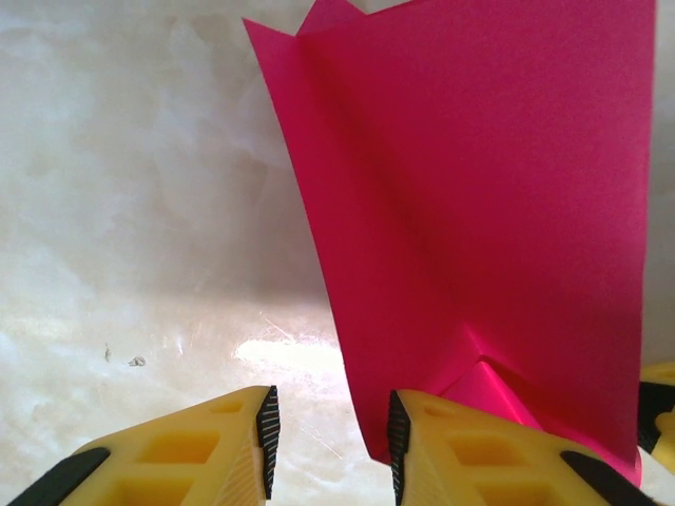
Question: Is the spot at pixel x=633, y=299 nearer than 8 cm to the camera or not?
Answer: No.

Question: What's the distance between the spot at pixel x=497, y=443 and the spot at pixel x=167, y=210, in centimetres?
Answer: 10.2

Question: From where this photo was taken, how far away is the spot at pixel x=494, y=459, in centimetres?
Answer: 7.1

